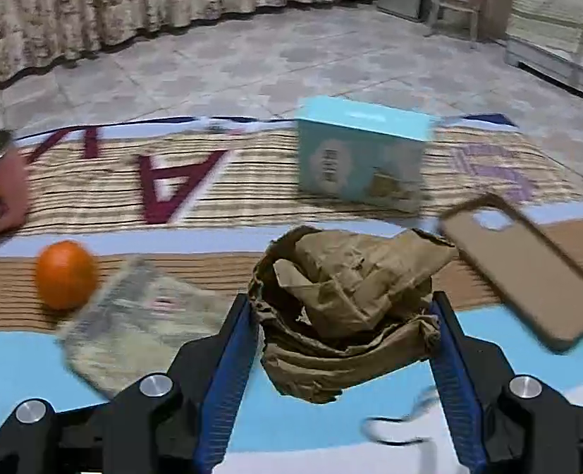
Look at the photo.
Question: How far does the camera sit from pixel (x=240, y=468)?
A: 28.6cm
B: 20.3cm
Answer: B

Question: Could you estimate how far pixel (x=206, y=9) is from the camera?
A: 499.0cm
B: 104.0cm
C: 227.8cm
Answer: C

Question: Quick one: pixel (x=314, y=460) or pixel (x=201, y=32), which is farther out from the camera?
A: pixel (x=314, y=460)
B: pixel (x=201, y=32)
Answer: B

Question: Find out if pixel (x=527, y=183) is farther than 20cm from the camera
A: Yes
B: No
Answer: A

Question: I'd like the distance from the camera to pixel (x=519, y=233).
A: 32.2cm
B: 49.8cm
Answer: A

Question: Tell me the distance from the viewpoint to pixel (x=553, y=191).
A: 53.0cm
B: 36.8cm
Answer: B

